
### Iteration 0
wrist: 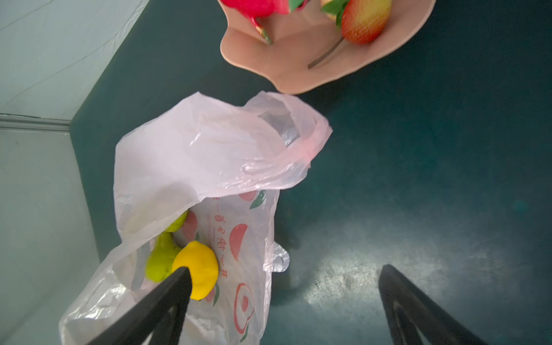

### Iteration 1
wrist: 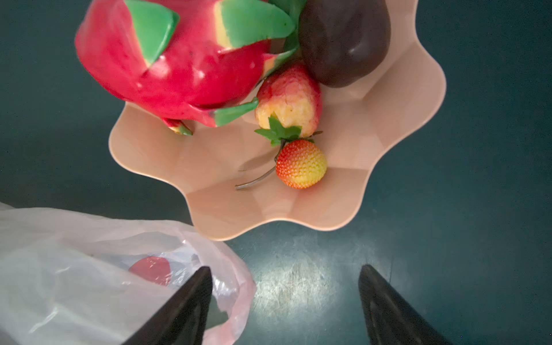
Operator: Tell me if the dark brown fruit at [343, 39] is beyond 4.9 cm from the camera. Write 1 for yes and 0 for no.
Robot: 1
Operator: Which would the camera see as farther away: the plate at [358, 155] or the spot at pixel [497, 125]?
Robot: the spot at pixel [497, 125]
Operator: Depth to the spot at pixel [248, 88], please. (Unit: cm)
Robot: roughly 14.7 cm
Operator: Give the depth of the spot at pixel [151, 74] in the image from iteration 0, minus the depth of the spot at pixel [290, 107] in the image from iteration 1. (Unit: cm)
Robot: 26.7 cm
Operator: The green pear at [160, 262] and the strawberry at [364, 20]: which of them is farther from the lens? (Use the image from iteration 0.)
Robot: the green pear
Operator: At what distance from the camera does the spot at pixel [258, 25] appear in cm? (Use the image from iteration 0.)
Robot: roughly 21.1 cm
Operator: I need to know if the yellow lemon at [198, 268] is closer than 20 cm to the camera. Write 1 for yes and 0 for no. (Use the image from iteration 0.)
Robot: 0
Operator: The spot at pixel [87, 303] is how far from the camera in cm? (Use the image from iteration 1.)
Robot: roughly 11.6 cm
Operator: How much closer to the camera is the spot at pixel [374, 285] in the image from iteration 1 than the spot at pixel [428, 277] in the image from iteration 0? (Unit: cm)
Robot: 11.7 cm
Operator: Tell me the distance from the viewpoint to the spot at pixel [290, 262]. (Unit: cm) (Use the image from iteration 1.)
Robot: roughly 21.2 cm
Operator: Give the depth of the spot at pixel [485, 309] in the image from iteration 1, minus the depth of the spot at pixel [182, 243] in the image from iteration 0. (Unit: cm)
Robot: -20.3 cm
